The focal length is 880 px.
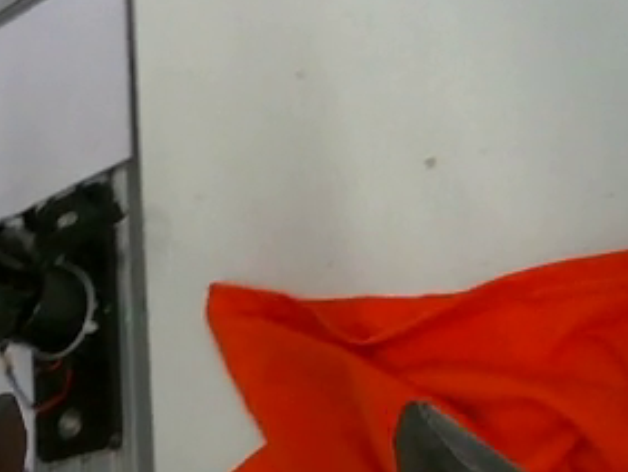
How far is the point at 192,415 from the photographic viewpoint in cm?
53.1

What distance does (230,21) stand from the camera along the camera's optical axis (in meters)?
0.628

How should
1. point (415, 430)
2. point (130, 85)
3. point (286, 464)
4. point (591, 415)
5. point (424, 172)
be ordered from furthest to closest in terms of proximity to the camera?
point (130, 85), point (424, 172), point (286, 464), point (591, 415), point (415, 430)

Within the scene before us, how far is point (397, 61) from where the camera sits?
21.44 inches

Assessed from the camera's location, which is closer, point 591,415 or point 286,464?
point 591,415

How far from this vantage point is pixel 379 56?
553mm

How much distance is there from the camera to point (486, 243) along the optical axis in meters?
0.475

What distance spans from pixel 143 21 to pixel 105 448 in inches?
12.87

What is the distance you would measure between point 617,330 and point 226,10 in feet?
1.184

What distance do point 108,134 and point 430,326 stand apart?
30.9 centimetres

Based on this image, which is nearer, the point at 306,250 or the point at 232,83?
the point at 306,250

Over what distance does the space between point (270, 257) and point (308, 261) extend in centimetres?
2.8

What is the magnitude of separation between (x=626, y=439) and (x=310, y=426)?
16.6cm

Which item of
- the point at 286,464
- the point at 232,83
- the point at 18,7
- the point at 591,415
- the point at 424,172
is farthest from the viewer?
the point at 18,7

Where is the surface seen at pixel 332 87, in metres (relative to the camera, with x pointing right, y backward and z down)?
(0.011, -0.564, -0.092)

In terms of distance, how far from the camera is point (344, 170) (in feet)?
1.762

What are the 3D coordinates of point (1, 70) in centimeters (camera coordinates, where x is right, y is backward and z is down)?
(-27.0, -74.8, -14.3)

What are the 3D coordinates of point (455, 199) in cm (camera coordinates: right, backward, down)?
(7.7, -49.4, -1.9)

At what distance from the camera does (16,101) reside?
0.723 meters

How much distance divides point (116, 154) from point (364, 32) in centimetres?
20.1

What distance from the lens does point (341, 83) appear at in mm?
561

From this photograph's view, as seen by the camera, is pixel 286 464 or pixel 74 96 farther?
pixel 74 96

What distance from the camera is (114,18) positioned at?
68.9cm
